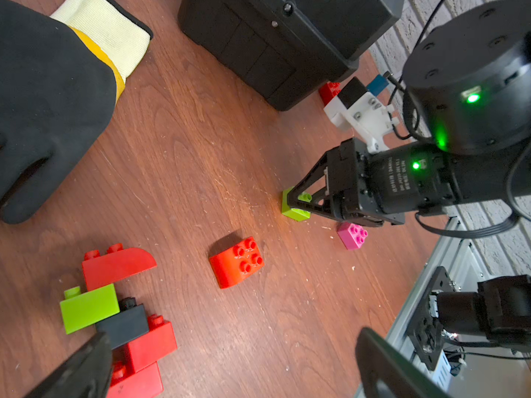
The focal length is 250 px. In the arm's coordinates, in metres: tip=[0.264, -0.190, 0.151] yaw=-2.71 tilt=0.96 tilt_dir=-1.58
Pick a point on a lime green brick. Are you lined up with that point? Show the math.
Lime green brick: pixel (94, 305)
Going straight down, the gripper lands at: (156, 317)
Error right in the picture: about -0.043 m
Error up in the picture: about 0.009 m
Picture right, in the arm's axes = (cos(yaw), sin(yaw)) = (cos(-2.71), sin(-2.71)) = (-0.908, -0.418)
Picture up, in the arm's axes = (-sin(yaw), cos(yaw)) = (0.418, -0.908)
Move = error right * picture right + error up * picture up = -0.043 * (-0.908, -0.418) + 0.009 * (0.418, -0.908) = (0.043, 0.010) m
Target = tip + move = (0.264, -0.190) + (0.043, 0.010) = (0.307, -0.180) m
Length of the move = sqrt(0.043^2 + 0.010^2) = 0.044 m
Lined up (within 0.02 m)? 0.044 >= 0.02, so no
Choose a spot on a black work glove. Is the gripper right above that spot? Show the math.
Black work glove: pixel (27, 91)
Going straight down, the gripper lands at: (156, 317)
Error right in the picture: about -0.115 m
Error up in the picture: about 0.155 m
Picture right, in the arm's axes = (cos(yaw), sin(yaw)) = (cos(-2.71), sin(-2.71)) = (-0.908, -0.418)
Picture up, in the arm's axes = (-sin(yaw), cos(yaw)) = (0.418, -0.908)
Move = error right * picture right + error up * picture up = -0.115 * (-0.908, -0.418) + 0.155 * (0.418, -0.908) = (0.169, -0.093) m
Target = tip + move = (0.264, -0.190) + (0.169, -0.093) = (0.433, -0.283) m
Length of the move = sqrt(0.169^2 + (-0.093)^2) = 0.193 m
Lined up (within 0.02 m)? 0.193 >= 0.02, so no
